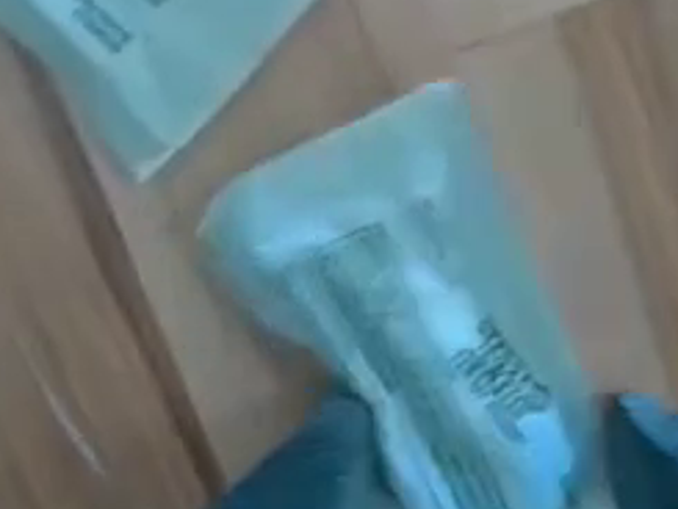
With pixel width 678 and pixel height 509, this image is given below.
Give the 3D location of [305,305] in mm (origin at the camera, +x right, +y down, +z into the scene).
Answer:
(-3, 6, 102)

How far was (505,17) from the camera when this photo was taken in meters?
0.095

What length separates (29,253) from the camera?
10.6 centimetres

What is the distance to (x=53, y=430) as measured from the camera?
0.362 feet

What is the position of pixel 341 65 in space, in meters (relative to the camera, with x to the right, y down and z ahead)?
(0.001, -0.020, 0.098)

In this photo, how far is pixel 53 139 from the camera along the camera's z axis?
103 mm

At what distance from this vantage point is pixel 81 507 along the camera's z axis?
0.367 feet

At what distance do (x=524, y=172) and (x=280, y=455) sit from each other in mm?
40

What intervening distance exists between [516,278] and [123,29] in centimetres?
5.0

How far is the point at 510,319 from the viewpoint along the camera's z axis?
0.100m

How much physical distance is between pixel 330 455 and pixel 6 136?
0.051m

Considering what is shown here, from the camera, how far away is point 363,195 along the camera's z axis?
0.324 ft

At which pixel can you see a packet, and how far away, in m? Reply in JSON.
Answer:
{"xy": [419, 372], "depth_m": 0.102}

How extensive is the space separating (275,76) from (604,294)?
0.143 feet

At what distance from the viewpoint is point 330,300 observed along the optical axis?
101 millimetres
